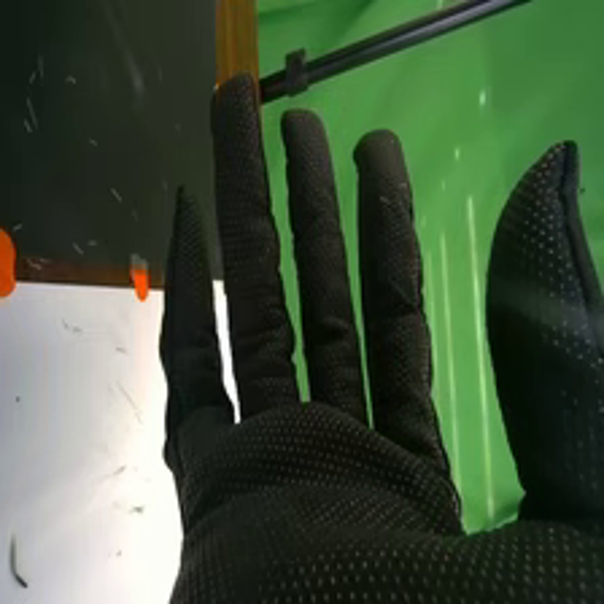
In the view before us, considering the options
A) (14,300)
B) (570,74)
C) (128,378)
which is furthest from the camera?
(570,74)

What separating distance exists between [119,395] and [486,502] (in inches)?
51.41

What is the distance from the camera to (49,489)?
0.15m

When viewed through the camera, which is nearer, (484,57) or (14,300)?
(14,300)

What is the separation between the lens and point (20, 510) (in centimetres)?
13.6

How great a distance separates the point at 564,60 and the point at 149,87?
1.11 metres

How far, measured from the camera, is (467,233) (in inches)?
40.54

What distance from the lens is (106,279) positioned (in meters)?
0.18

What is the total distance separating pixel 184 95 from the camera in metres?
0.28

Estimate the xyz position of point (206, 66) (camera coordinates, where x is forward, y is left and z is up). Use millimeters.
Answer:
(319, 104, 139)

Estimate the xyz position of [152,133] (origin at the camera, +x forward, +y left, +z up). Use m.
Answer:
(0.232, 0.117, 0.072)

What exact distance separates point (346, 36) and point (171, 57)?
99.1 cm

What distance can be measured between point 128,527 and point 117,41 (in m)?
0.18

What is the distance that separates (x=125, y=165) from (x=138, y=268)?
0.130 ft

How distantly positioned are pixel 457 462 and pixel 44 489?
1.27 meters

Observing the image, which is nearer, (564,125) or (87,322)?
(87,322)

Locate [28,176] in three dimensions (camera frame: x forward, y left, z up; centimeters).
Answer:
(14.7, 13.5, 3.4)

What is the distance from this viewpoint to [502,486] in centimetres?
112.4

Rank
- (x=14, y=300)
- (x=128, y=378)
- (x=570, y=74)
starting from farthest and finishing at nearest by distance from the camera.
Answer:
1. (x=570, y=74)
2. (x=128, y=378)
3. (x=14, y=300)

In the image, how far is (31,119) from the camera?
0.493ft

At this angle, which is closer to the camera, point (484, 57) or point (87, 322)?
point (87, 322)

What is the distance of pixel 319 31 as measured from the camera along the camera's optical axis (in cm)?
113.0

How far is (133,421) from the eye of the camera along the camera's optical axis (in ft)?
0.64
